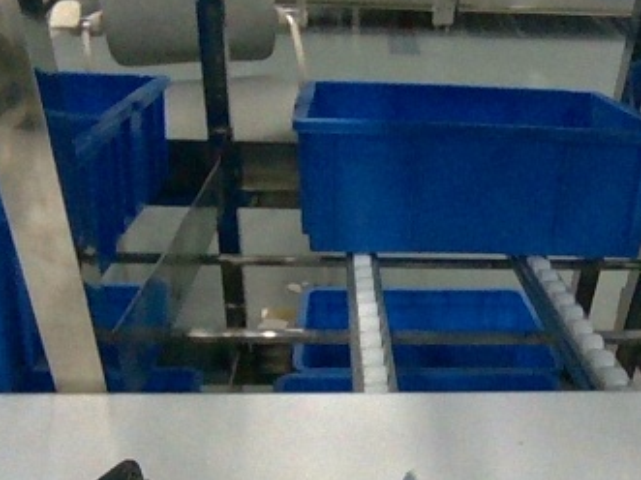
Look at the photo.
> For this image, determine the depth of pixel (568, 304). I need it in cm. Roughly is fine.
roughly 84 cm
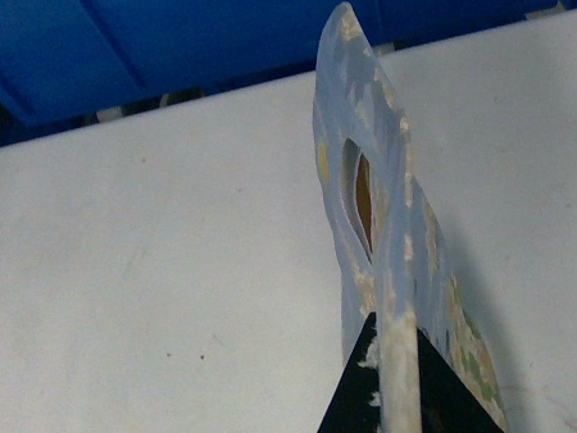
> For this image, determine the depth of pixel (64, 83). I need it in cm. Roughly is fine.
roughly 40 cm
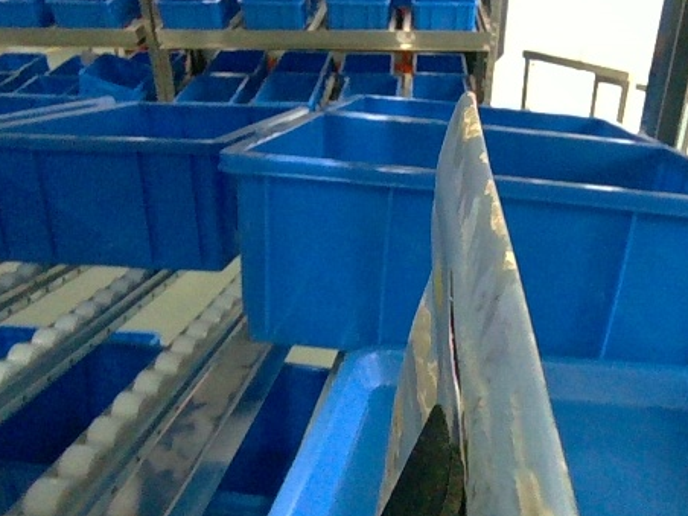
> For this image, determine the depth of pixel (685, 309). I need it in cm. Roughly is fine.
roughly 45 cm
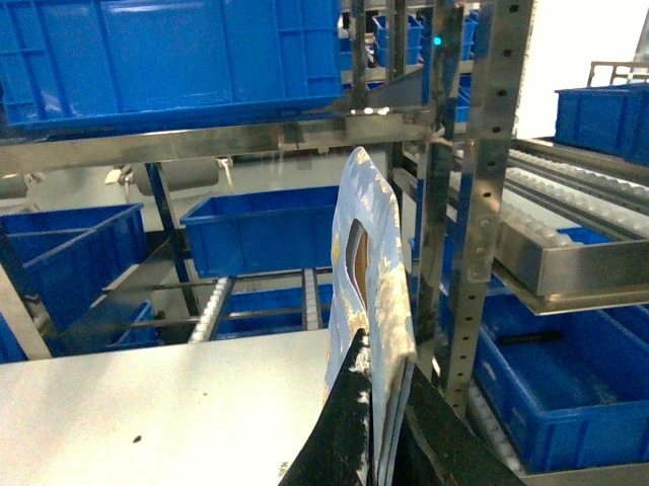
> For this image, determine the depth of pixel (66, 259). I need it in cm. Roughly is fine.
roughly 86 cm
